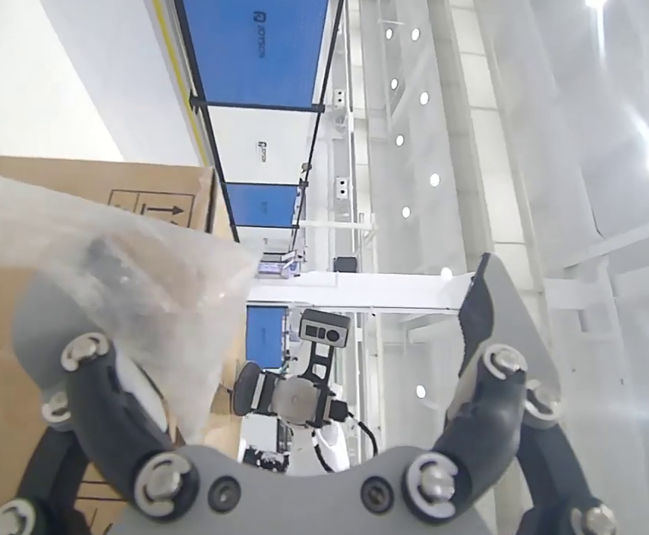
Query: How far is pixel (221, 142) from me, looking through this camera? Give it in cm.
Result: 339.7 cm.
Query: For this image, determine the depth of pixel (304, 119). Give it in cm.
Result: 314.2 cm.
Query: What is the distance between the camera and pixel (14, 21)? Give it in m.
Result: 0.228 m.
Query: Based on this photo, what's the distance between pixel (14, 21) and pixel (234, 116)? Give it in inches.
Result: 123.0 in.
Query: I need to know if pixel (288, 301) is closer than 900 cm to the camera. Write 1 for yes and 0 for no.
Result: 1
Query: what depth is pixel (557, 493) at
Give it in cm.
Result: 7.3 cm.
